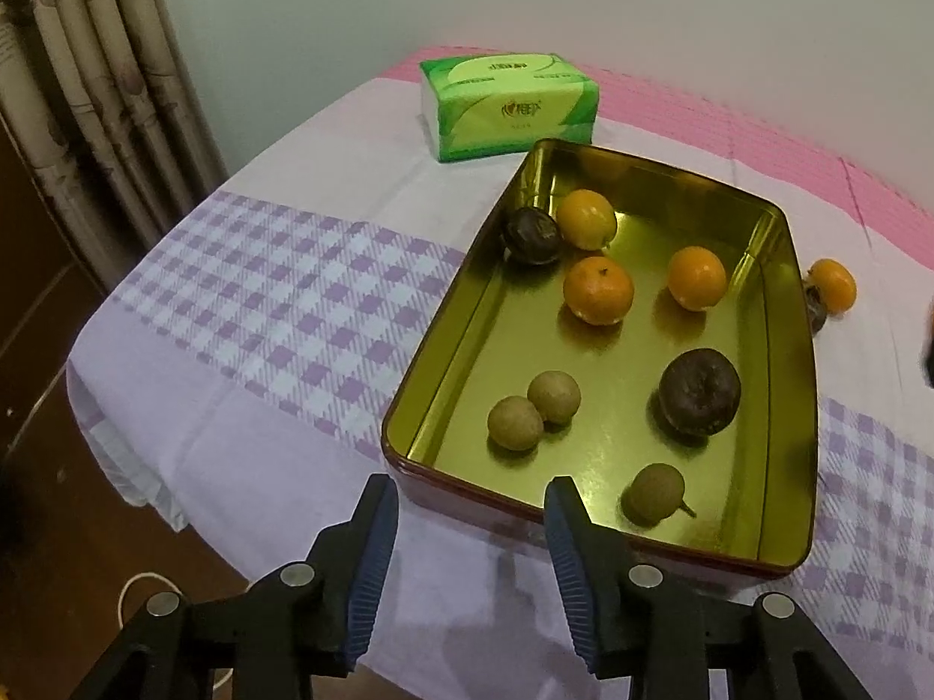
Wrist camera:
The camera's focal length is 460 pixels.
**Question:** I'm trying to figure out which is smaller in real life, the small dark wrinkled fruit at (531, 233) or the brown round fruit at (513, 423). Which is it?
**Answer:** The brown round fruit

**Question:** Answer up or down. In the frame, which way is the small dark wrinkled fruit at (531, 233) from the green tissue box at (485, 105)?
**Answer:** Down

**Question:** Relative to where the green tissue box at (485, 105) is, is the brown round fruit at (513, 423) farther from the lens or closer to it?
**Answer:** Closer

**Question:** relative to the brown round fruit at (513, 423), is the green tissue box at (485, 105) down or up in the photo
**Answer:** Up

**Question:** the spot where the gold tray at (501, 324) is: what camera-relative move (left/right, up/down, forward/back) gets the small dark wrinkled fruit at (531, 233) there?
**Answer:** 1.8 centimeters to the left, 5.3 centimeters down and 0.5 centimeters back

